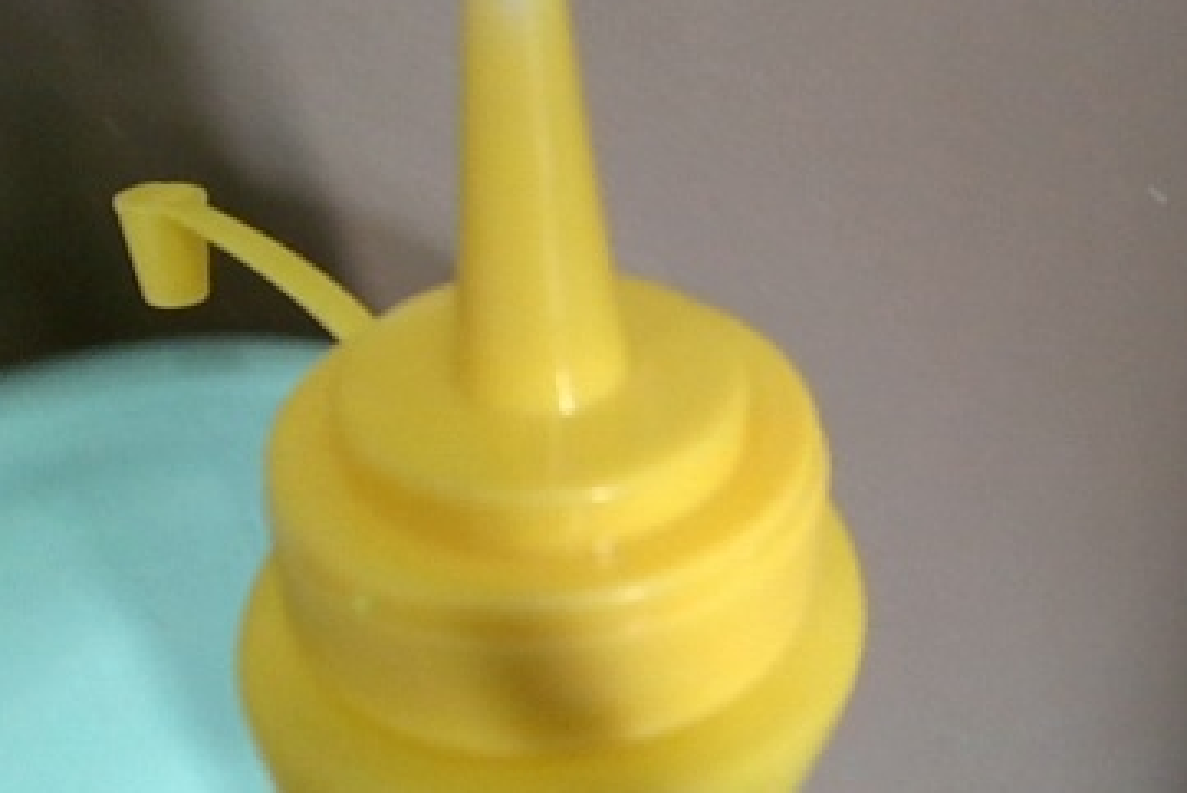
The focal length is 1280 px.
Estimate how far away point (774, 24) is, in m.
0.237
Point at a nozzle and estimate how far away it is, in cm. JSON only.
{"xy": [540, 327], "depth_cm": 7.9}
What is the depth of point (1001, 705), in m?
0.405
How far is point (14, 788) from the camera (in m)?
0.250
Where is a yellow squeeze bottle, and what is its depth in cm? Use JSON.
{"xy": [554, 626], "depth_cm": 7.7}
